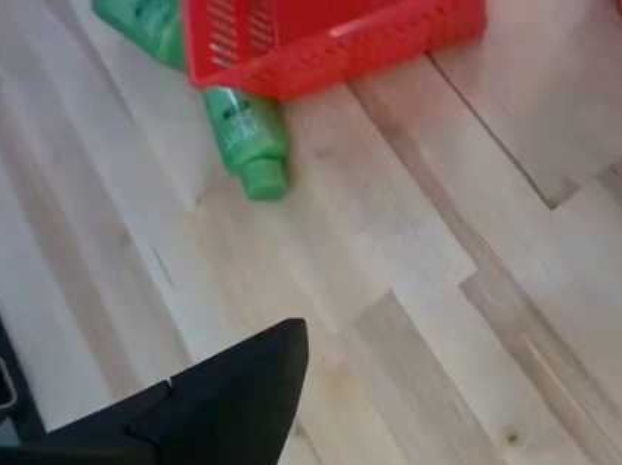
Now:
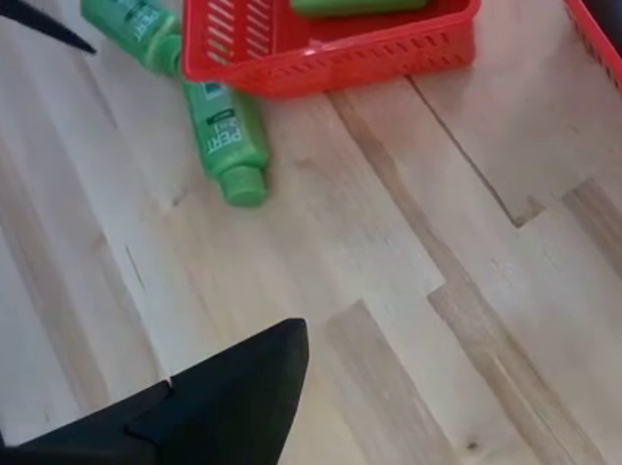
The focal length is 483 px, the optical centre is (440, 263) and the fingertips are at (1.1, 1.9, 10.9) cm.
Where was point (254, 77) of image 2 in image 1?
[261, 76]
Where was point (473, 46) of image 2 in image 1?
[486, 10]
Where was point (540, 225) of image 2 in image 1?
[575, 206]
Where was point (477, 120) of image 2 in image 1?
[503, 96]
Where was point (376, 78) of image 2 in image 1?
[390, 59]
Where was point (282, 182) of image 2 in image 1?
[303, 173]
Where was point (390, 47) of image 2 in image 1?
[400, 24]
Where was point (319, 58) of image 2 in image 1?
[327, 46]
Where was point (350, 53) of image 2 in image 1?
[359, 37]
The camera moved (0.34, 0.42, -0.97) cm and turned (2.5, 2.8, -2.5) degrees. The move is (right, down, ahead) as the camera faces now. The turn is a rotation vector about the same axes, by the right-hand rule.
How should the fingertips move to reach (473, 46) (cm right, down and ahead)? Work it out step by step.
Same point in image 1: (486, 10)
Lens distortion: small
Corrected for the turn = (486, 10) rotated by (-2.5, -2.8, 2.5) degrees = (472, 39)
Shift in y = 39 - 46 = -7 px, too small to triangulate
Estimated depth ≈ 23.0 cm
Right of the camera = (x - centre x) × depth / focal length = (473 - 440) × 23.0 / 483 = 1.6 cm
Down from the camera = (y - centre y) × depth / focal length = (46 - 263) × 23.0 / 483 = -10.3 cm
From the fingertips = (right, down, depth) - fingertips = (1.6, -10.3, 23.0) - (1.1, 1.9, 10.9) = (0.5, -12.2, 12.1) cm
Between the fingers? no
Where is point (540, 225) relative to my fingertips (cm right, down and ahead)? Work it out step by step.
Same point in image 1: (575, 206)
Lens distortion: small, but the parallax is too slight for a reliable depth
Estimated depth ≈ 23.3 cm
Right of the camera = (x - centre x) × depth / focal length = (540 - 440) × 23.3 / 483 = 4.8 cm
Down from the camera = (y - centre y) × depth / focal length = (225 - 263) × 23.3 / 483 = -1.8 cm
From the fingertips = (right, down, depth) - fingertips = (4.8, -1.8, 23.3) - (1.1, 1.9, 10.9) = (3.7, -3.7, 12.4) cm
Between the fingers? no
